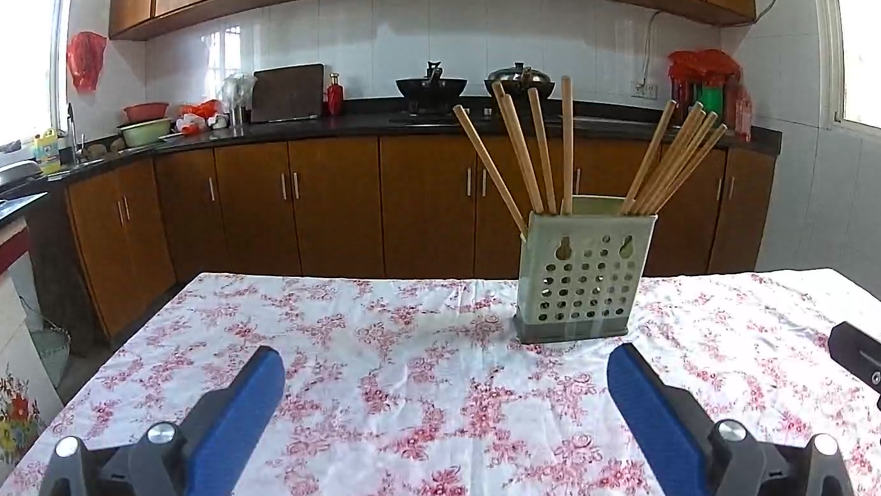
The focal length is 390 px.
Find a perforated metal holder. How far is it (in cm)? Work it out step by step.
Pixel: (575, 296)
Endpoints: (577, 340), (592, 196)
Size in pixels = √((592 − 577)² + (340 − 196)²) = 145 px
Actual size ≈ 14.9 cm
Depth = focal length × actual size / size in pixels = 390 × 14.9 / 145 = 40.1 cm
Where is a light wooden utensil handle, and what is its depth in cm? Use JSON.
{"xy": [643, 174], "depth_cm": 31.1}
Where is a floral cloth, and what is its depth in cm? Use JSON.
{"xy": [444, 486], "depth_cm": 22.5}
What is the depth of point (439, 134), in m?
1.40
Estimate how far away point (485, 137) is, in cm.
140.3
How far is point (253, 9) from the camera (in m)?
1.67
